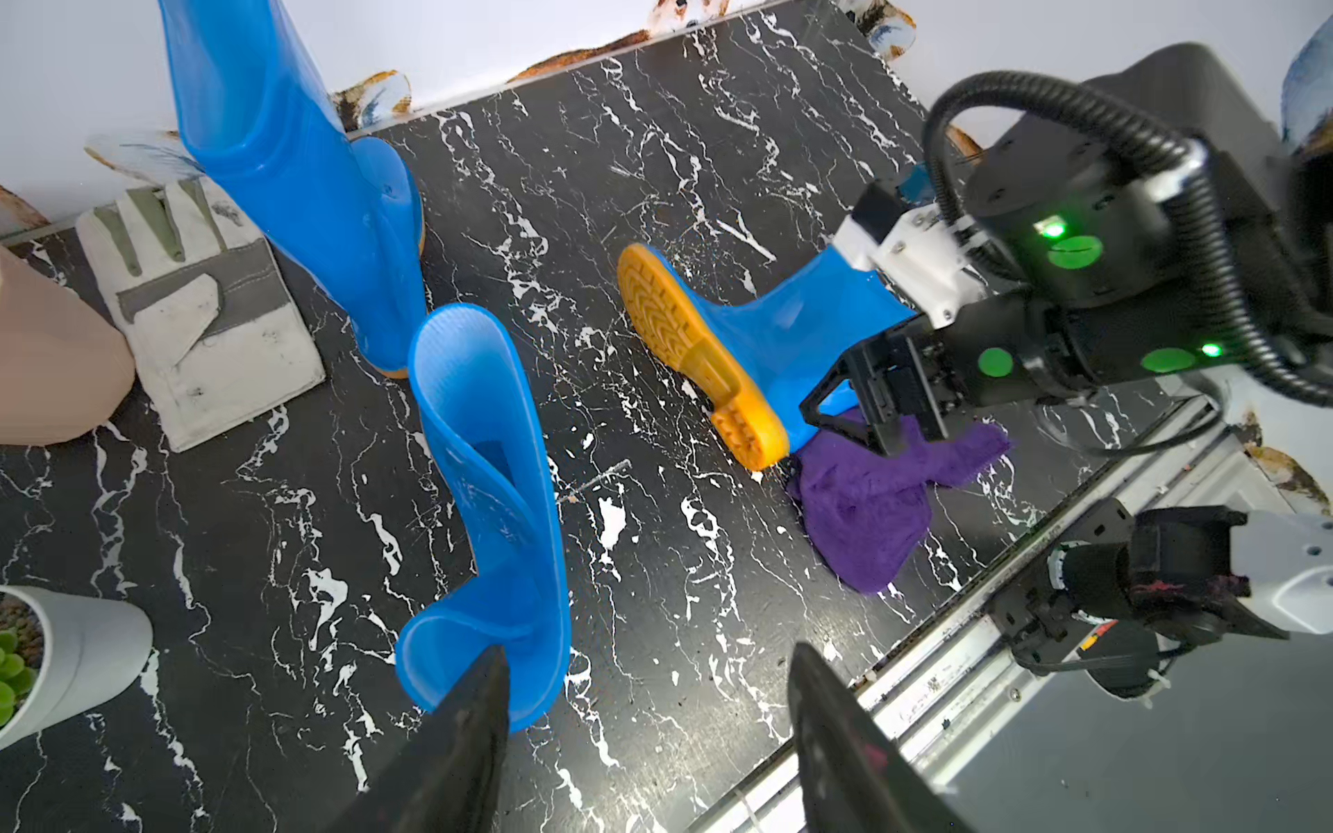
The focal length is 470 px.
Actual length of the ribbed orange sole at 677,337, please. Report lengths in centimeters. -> 23.0 centimeters
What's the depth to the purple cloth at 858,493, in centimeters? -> 43.1 centimeters
